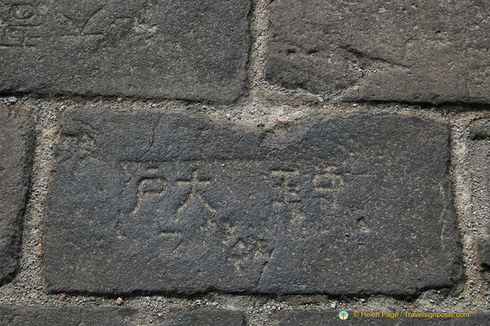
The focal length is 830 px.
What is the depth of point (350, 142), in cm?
81.0
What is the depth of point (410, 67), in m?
0.829
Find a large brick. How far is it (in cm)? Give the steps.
Position in the image: (251, 204)
Edge pixels: (50, 204), (452, 208)
Size in the image = √((452 − 50)² + (208 − 204)²) = 402 px
Real size ≈ 38.5 cm
Distance = focal length × real size ÷ size in the image = 830 × 38.5 ÷ 402 = 79.5 cm
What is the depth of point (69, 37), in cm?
83.9
